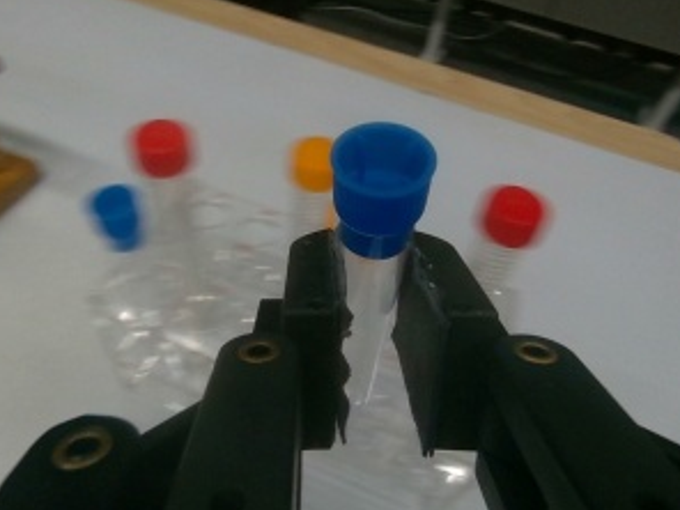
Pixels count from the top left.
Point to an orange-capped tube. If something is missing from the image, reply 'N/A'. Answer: <311, 161>
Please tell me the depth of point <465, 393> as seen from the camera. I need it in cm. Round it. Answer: about 8 cm
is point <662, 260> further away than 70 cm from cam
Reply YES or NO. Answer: NO
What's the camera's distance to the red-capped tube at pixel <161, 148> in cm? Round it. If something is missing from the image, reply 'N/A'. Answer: about 16 cm
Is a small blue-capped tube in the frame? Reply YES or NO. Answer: YES
